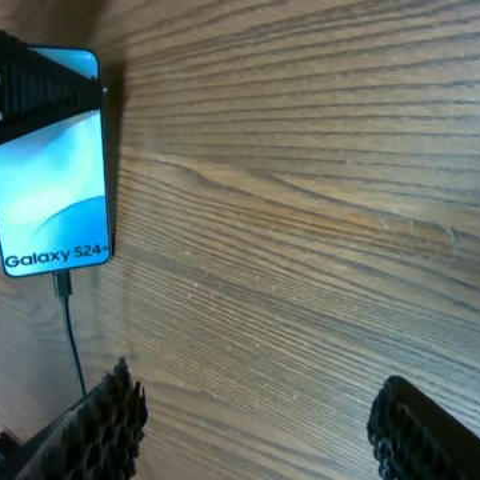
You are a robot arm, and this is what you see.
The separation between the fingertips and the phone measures 26 cm.
